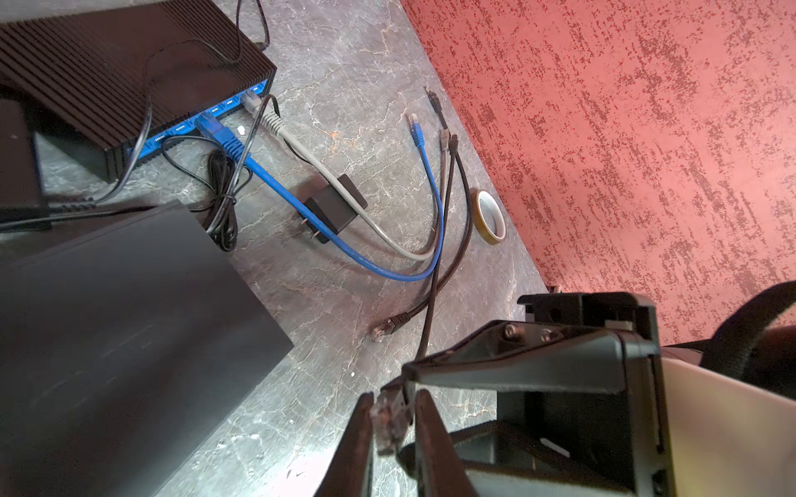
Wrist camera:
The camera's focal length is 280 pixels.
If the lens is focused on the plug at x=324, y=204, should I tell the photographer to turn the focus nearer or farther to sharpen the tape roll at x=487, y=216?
Farther
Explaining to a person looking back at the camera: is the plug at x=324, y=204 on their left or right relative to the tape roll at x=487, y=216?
Right
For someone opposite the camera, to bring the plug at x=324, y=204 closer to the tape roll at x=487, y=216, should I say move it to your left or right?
Left
